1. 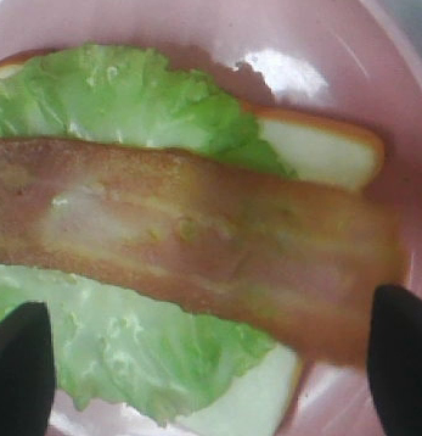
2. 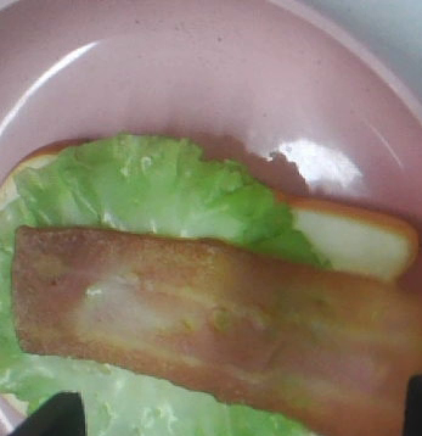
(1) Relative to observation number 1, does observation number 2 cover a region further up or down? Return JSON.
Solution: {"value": "up"}
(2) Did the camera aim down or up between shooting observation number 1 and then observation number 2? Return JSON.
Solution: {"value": "up"}
